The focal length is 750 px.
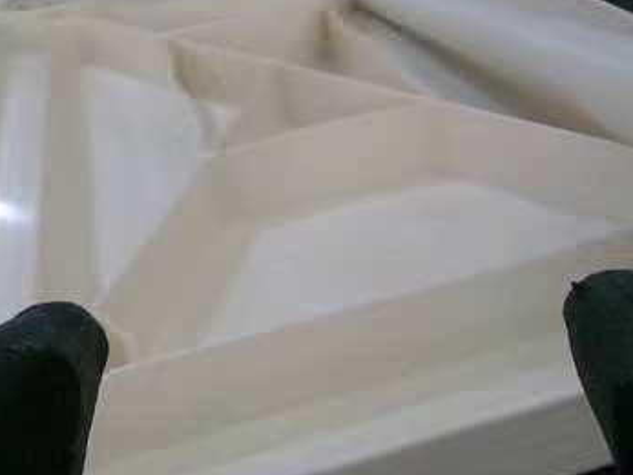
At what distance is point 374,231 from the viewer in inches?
10.85

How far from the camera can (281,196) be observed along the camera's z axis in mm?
283

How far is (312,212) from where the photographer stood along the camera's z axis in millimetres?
285

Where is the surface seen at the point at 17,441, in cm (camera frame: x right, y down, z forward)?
(-2.9, 2.0, 7.2)

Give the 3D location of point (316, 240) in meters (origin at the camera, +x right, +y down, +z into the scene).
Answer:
(0.000, 0.001, 0.274)

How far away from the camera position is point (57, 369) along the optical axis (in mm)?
83

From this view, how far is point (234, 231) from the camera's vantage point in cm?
27.7

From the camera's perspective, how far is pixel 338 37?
0.430m

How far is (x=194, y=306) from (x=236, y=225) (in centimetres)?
4.4

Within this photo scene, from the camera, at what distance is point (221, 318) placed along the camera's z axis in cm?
24.0

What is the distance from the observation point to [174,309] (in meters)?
0.241

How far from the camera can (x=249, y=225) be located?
280 mm

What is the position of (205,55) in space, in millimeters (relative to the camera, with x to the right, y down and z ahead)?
(-54, -88, 364)
